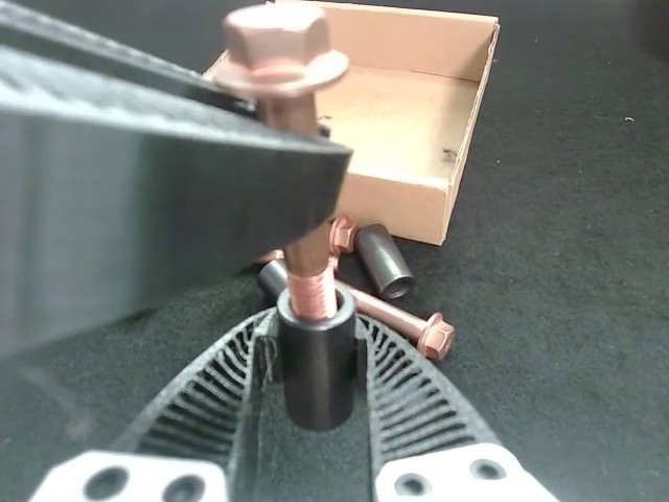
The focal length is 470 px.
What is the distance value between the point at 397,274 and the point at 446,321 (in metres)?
0.031

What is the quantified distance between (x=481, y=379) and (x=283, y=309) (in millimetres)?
122

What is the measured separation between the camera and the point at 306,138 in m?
0.080

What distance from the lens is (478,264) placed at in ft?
0.775

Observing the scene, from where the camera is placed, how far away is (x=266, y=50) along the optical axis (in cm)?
7.3

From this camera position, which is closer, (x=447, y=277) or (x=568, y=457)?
(x=568, y=457)

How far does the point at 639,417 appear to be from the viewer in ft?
0.602

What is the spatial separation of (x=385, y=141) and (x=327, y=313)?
21.1cm

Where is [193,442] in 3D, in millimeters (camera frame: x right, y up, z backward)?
(-24, -35, -84)

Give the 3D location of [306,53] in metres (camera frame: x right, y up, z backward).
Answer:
(-0.003, 0.029, -0.073)

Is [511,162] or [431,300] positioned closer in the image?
[431,300]

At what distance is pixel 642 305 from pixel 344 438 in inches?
5.70

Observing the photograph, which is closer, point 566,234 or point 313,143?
point 313,143

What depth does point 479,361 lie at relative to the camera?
0.205m

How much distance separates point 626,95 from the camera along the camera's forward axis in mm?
303

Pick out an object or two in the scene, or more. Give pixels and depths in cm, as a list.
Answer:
- cardboard box [402,205]: 22.4 cm
- upright sleeve [318,381]: 11.5 cm

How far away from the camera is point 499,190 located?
0.265 metres

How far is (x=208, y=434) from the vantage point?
0.282 feet
